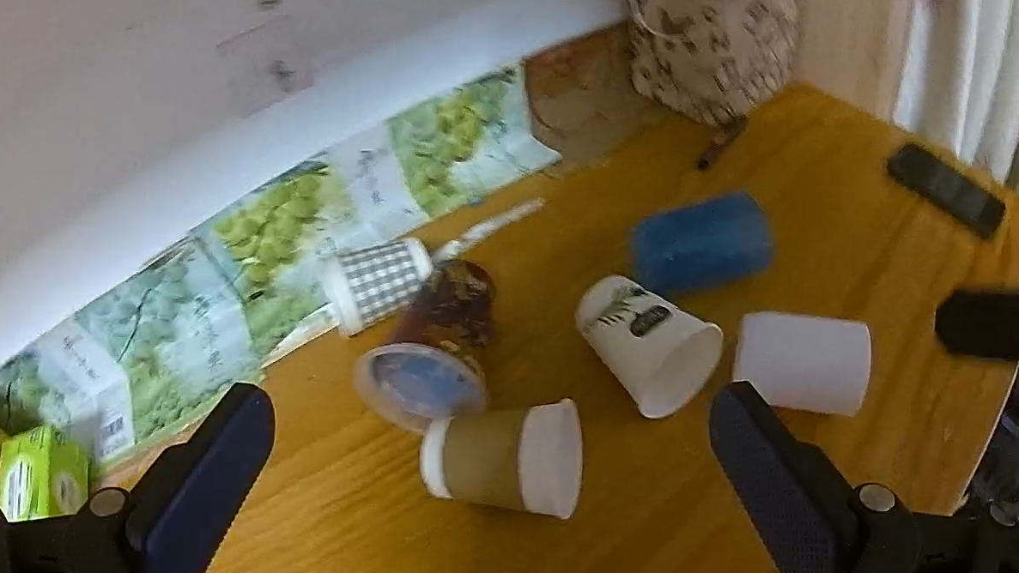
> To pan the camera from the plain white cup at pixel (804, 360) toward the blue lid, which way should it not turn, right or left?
Right
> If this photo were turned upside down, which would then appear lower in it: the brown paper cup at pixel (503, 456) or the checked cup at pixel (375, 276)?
The checked cup
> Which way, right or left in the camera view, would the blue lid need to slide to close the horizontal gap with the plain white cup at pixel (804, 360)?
Right
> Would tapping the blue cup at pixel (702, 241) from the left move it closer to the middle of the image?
No
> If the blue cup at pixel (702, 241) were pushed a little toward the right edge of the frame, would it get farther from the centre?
Yes
